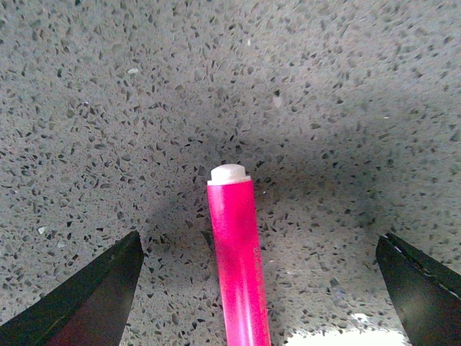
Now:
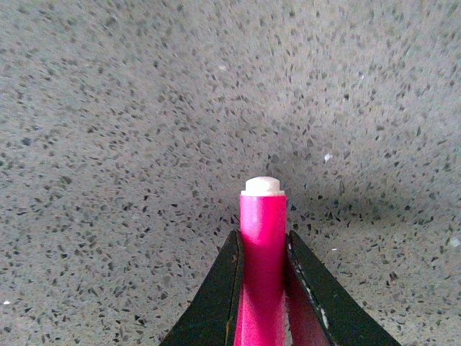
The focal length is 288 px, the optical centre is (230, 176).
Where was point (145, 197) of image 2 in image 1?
[67, 224]
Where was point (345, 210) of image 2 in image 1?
[279, 221]
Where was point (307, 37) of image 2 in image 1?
[227, 26]
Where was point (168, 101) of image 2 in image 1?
[77, 116]
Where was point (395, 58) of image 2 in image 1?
[329, 43]
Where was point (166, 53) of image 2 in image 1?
[68, 60]
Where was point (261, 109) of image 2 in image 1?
[181, 117]
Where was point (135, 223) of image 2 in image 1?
[59, 252]
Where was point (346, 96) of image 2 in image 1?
[275, 94]
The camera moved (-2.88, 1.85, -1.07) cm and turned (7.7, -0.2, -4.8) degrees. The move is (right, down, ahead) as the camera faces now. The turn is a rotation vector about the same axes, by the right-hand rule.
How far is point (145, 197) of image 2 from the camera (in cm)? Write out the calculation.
Same point in image 1: (67, 224)
Lens distortion: small
With the camera's turn undone = (67, 224) rotated by (-7.7, 0.2, 4.8) degrees = (58, 250)
Disparity in x = 58 - 145 = -87 px
Pixels from centre = 58 - 230 = -172 px
Depth = (focal length · move right - pixels from centre · move ahead) / disparity = (288 · (-2.88) - (-172) · (-1.07)) / (-87) = (-829.44 - 184.04) / (-87) = -1013.48 / (-87) = 11.6 cm
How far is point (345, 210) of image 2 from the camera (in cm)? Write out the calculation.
Same point in image 1: (279, 221)
Lens distortion: small
With the camera's turn undone = (279, 221) rotated by (-7.7, 0.2, 4.8) degrees = (276, 266)
Disparity in x = 276 - 345 = -69 px
Pixels from centre = 276 - 230 = 46 px
Depth = (focal length · move right - pixels from centre · move ahead) / disparity = (288 · (-2.88) - 46 · (-1.07)) / (-69) = (-829.44 - (-49.22)) / (-69) = -780.22 / (-69) = 11.3 cm
